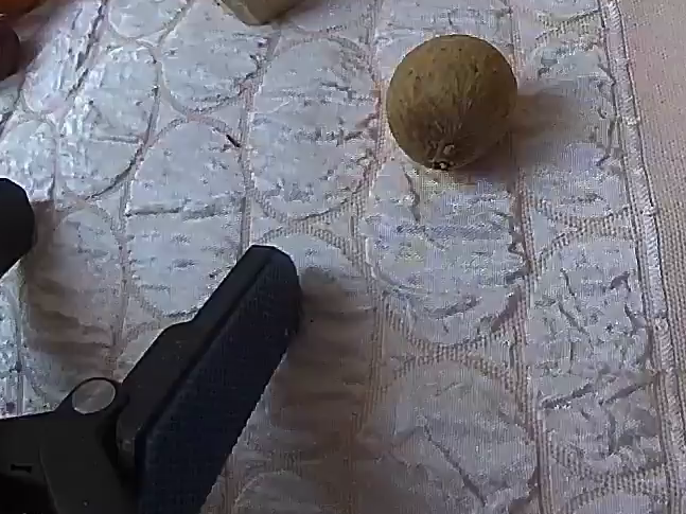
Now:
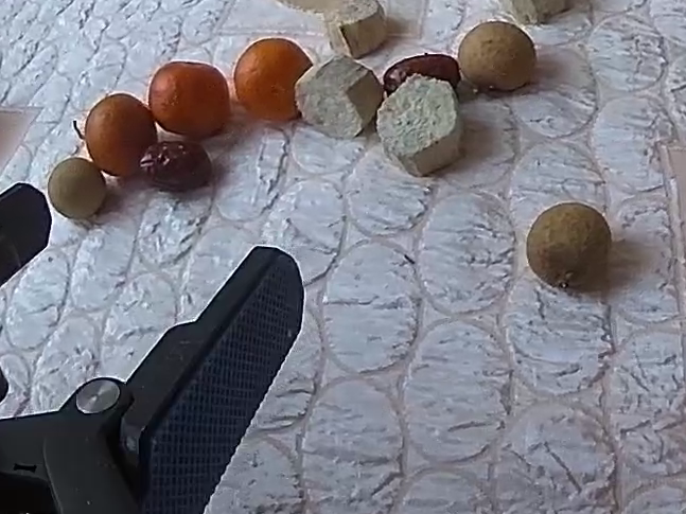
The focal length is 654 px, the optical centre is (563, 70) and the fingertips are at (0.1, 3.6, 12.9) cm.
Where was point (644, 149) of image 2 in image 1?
out of view
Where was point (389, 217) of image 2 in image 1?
[210, 83]
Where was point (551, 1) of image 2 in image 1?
out of view
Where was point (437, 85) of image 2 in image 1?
out of view
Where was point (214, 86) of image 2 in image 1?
out of view
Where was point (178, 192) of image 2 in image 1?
out of view
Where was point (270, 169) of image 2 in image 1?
[81, 38]
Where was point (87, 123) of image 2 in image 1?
out of view
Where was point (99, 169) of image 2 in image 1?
out of view
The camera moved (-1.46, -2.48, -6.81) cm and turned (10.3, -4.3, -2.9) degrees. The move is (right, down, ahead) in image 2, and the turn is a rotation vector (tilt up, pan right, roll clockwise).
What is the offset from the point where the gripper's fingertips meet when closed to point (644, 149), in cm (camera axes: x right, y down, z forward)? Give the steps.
Same point in image 1: out of view, so can't triangulate
Estimated depth ≈ 22.8 cm
Right of the camera = (x − centre x) × depth ÷ focal length = (644 − 563) × 22.8 ÷ 654 = 2.8 cm
Down from the camera = (y − centre y) × depth ÷ focal length = (149 − 70) × 22.8 ÷ 654 = 2.8 cm
Offset = (right, down, depth) − fingertips = (2.8, 2.8, 22.8) − (0.1, 3.6, 12.9) = (2.7, -0.8, 9.9) cm
Between the fingers? no
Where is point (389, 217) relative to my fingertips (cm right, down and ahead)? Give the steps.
Same point in image 1: (210, 83)
Lens distortion: too large to triangulate
Estimated depth ≈ 20.8 cm
Right of the camera ≈ -5.8 cm
Down from the camera ≈ 4.9 cm
Offset = (right, down, depth) − fingertips = (-5.8, 4.9, 20.8) − (0.1, 3.6, 12.9) = (-5.9, 1.3, 7.9) cm
Between the fingers? no
